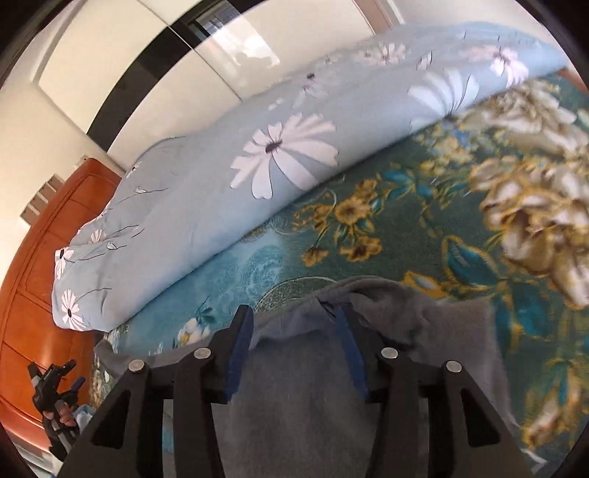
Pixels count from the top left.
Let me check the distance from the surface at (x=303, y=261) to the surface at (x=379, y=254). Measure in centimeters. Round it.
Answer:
9 cm
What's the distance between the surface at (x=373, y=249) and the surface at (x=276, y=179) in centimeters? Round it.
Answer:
17 cm
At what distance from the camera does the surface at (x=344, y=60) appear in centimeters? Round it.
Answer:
52 cm
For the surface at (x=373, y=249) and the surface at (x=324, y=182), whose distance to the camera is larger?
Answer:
the surface at (x=324, y=182)
